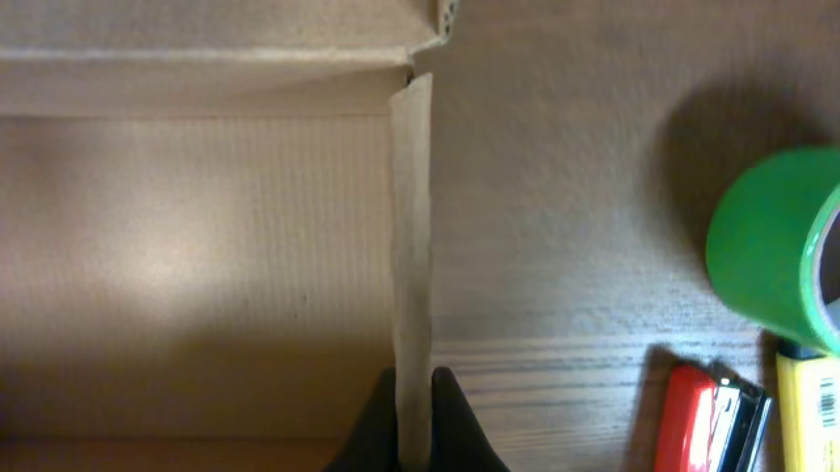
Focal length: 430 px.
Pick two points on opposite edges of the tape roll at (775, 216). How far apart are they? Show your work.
Actual size ≈ 7.8 cm
Opposite edges: (773, 156), (773, 331)
Size in the image = 331 − 156 = 175 px
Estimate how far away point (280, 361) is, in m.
0.16
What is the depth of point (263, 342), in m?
0.16
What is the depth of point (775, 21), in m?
0.19
